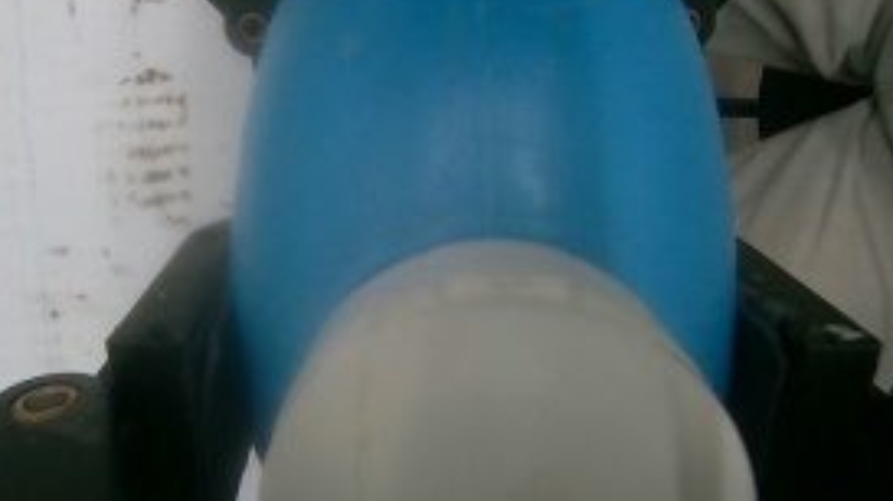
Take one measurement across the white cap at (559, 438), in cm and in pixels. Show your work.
Actual span ≈ 3.9 cm
Edge pixels: (273, 438), (737, 438)
Apparent span = 737 - 273 = 464 px
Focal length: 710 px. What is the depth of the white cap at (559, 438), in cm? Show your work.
Depth = focal length · actual span / apparent span = 710 · 3.9 / 464 = 6.0 cm
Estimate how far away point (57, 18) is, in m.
0.322
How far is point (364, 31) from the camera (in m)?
0.074
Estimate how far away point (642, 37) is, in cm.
7.5
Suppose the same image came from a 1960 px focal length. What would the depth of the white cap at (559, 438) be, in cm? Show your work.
Depth = focal length · actual span / apparent span = 1960 · 3.9 / 464 = 16.5 cm
